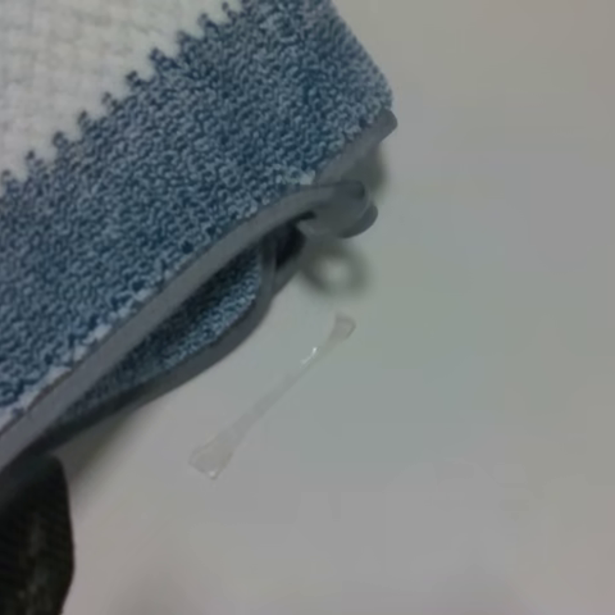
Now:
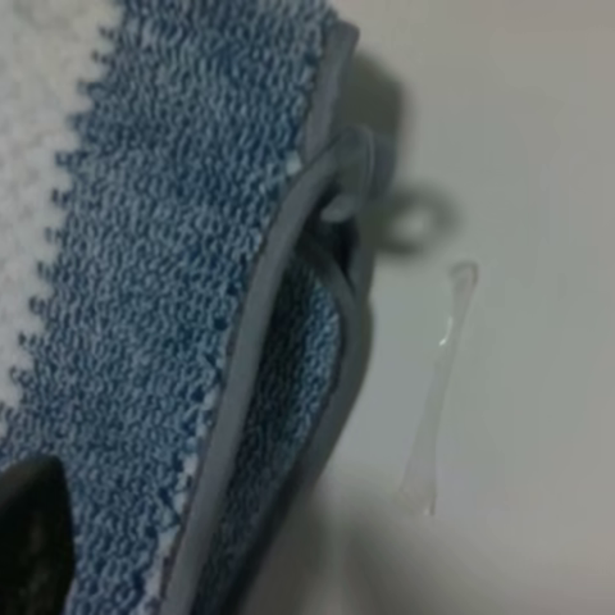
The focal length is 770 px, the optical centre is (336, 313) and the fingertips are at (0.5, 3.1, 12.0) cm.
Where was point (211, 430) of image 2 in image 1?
[131, 316]
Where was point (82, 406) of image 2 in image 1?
[43, 236]
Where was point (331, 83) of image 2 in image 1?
[364, 146]
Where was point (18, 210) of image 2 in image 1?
[95, 65]
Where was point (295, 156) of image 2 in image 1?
[311, 174]
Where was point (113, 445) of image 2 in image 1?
[50, 279]
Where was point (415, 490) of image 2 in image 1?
[214, 453]
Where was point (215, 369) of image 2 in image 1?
[162, 276]
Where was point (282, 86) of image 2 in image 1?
[335, 124]
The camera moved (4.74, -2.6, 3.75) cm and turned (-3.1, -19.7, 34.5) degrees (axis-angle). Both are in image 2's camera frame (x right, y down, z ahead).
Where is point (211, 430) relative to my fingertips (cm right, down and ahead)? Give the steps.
Same point in image 1: (131, 316)
Lens distortion: small
Without the rotation = (131, 316) rotated by (3.1, 19.7, -34.5) degrees = (410, 312)
Parallax in x = 410 - 211 = 199 px
Pixels from centre = 410 - 336 = 74 px
Depth = (focal length · move right - pixels from centre · move ahead) / parallax = (770 · 4.74 - 74 · 3.75) / 199 = (3649.8 - 277.5) / 199 = 3372.3 / 199 = 16.9 cm
Right of the camera = (x - centre x) · depth / focal length = (211 - 336) · 16.9 / 770 = -2.7 cm
Down from the camera = (y - centre y) · depth / focal length = (430 - 313) · 16.9 / 770 = 2.6 cm
Offset = (right, down, depth) - fingertips = (-2.7, 2.6, 16.9) - (0.5, 3.1, 12.0) = (-3.2, -0.5, 4.9) cm
If I closed now, would that point be between the fingertips? no
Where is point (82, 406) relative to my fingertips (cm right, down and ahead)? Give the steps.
Same point in image 1: (43, 236)
Lens distortion: small
Without the rotation = (43, 236) rotated by (3.1, 19.7, -34.5) degrees = (302, 296)
Parallax in x = 302 - 82 = 220 px
Pixels from centre = 302 - 336 = -34 px
Depth = (focal length · move right - pixels from centre · move ahead) / parallax = (770 · 4.74 - (-34) · 3.75) / 220 = (3649.8 - (-127.5)) / 220 = 3777.3 / 220 = 17.2 cm
Right of the camera = (x - centre x) · depth / focal length = (82 - 336) · 17.2 / 770 = -5.7 cm
Down from the camera = (y - centre y) · depth / focal length = (406 - 313) · 17.2 / 770 = 2.1 cm
Offset = (right, down, depth) - fingertips = (-5.7, 2.1, 17.2) - (0.5, 3.1, 12.0) = (-6.2, -1.0, 5.2) cm
If I closed now, would that point be between the fingertips? no
